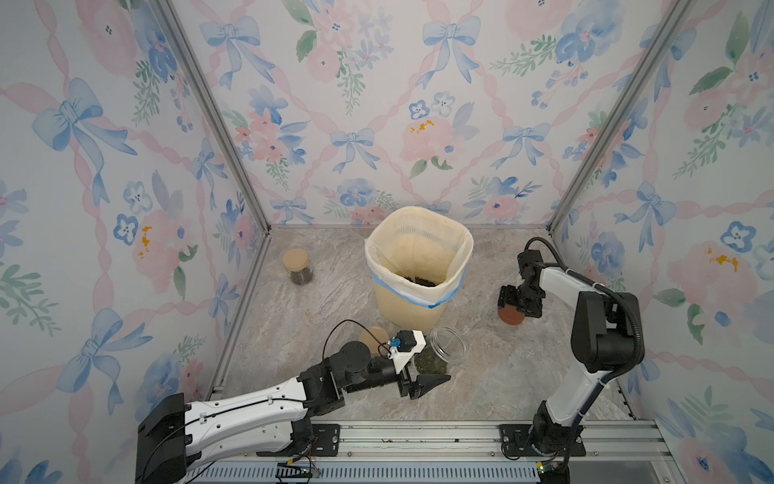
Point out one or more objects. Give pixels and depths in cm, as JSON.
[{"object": "aluminium mounting rail", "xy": [445, 448], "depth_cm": 74.9}, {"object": "translucent bin liner blue band", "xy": [419, 259], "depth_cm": 99.7}]
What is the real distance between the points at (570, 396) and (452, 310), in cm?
44.2
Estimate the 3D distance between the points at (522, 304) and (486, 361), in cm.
19.9
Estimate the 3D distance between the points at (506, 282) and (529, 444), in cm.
49.6
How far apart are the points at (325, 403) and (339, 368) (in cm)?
8.4
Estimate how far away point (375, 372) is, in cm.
58.2
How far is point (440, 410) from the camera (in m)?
0.806
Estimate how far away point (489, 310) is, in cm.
99.6
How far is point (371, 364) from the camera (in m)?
0.598
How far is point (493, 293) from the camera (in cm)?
104.2
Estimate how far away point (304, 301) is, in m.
1.017
